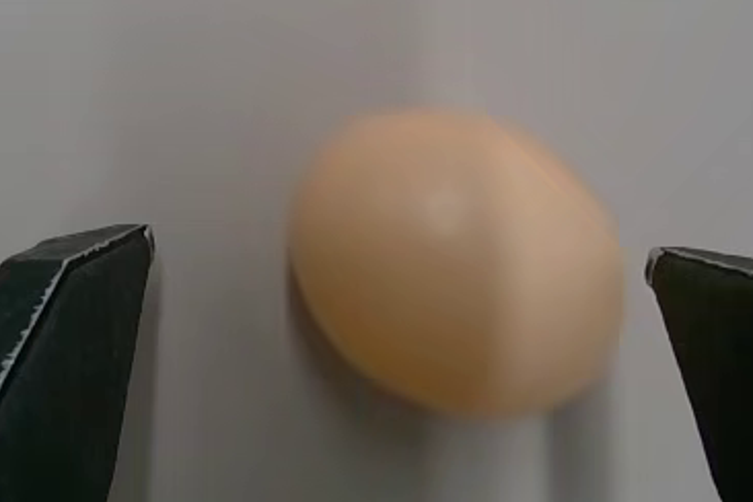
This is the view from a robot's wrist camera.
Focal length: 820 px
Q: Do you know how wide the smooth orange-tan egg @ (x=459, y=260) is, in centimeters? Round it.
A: 5
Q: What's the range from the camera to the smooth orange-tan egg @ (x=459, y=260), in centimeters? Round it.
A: 10
